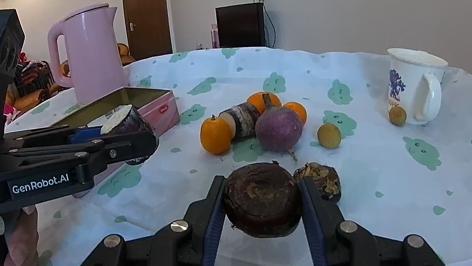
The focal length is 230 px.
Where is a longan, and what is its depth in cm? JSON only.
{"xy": [328, 135], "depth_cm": 24.7}
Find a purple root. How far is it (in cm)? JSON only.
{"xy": [278, 129], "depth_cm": 23.1}
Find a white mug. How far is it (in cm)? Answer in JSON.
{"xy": [414, 85], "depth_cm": 26.1}
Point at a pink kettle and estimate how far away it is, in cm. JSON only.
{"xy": [94, 59], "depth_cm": 39.0}
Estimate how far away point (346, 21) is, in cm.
128.6
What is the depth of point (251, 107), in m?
0.277
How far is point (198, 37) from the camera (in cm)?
313.8
